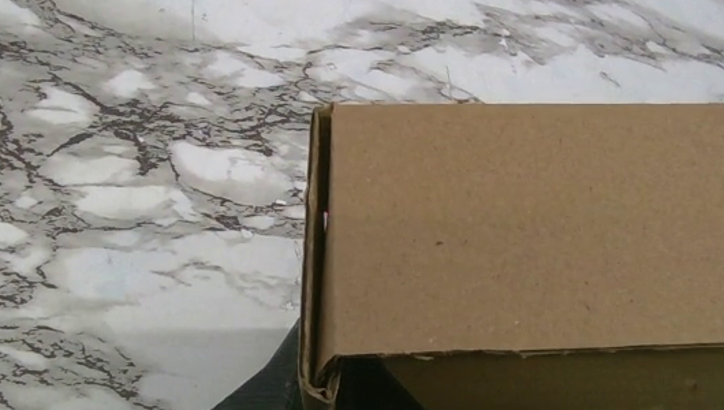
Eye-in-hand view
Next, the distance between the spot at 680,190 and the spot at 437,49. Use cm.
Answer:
19.5 cm
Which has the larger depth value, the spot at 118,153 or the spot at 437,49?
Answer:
the spot at 437,49
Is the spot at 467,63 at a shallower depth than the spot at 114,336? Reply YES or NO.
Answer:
NO
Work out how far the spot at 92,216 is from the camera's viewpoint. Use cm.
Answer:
17.3 cm
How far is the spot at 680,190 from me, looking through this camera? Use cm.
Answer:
9.4 cm
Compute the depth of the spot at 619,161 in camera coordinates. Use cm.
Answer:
9.7 cm
